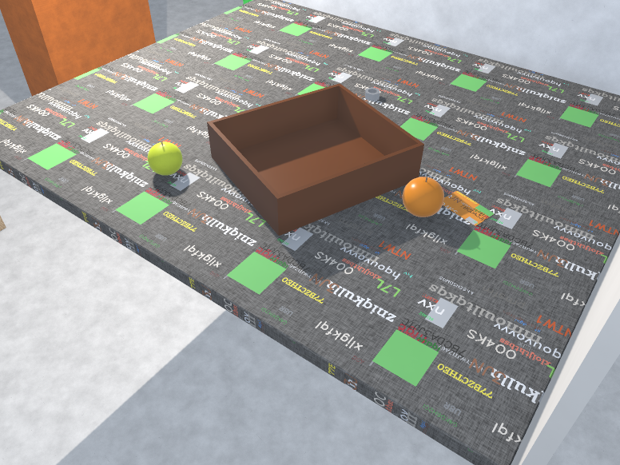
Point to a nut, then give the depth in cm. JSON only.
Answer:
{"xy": [371, 94], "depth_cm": 127.0}

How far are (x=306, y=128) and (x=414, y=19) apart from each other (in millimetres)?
579

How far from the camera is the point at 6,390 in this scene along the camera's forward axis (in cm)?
171.3

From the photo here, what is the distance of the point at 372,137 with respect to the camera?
1123 millimetres

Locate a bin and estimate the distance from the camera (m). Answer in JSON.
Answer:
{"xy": [312, 153], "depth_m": 1.113}

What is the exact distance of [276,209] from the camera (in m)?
0.898

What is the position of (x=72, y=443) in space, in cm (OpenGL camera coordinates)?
(-68.8, -61.1, -158.6)

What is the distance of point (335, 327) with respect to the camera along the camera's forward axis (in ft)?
2.595

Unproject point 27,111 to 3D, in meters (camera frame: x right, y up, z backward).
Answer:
(-0.632, 0.271, -1.231)

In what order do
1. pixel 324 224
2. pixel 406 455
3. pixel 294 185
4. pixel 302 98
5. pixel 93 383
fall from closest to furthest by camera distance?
pixel 324 224, pixel 294 185, pixel 302 98, pixel 406 455, pixel 93 383

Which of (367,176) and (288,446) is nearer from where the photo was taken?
(367,176)

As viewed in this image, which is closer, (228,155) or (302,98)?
(228,155)

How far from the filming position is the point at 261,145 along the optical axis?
44.67 inches

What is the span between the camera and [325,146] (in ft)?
3.716

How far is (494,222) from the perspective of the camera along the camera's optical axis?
0.965 meters

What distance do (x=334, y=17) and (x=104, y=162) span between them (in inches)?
35.38

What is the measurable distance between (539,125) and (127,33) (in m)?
2.151

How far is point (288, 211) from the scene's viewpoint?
0.910m

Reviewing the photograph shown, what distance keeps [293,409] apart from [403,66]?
1.042m

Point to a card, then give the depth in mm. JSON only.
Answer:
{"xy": [466, 208], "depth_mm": 993}
